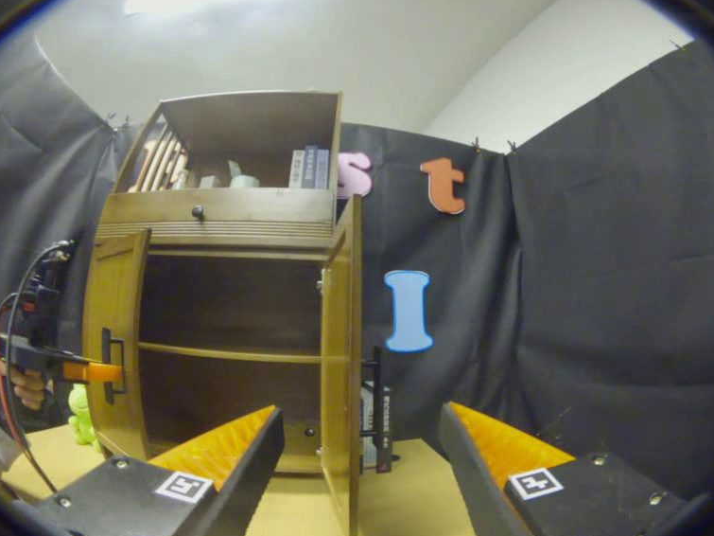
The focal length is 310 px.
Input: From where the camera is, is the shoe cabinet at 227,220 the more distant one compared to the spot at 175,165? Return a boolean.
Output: False
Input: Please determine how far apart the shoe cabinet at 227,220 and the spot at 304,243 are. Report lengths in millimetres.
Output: About 174 mm apart.
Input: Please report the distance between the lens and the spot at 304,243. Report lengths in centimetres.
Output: Looks like 60 cm.
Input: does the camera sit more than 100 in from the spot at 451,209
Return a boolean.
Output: False
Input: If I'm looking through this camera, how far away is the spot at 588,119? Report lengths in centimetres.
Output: It's 76 cm away.
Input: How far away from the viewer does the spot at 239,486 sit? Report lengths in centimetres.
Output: 7 cm or so.
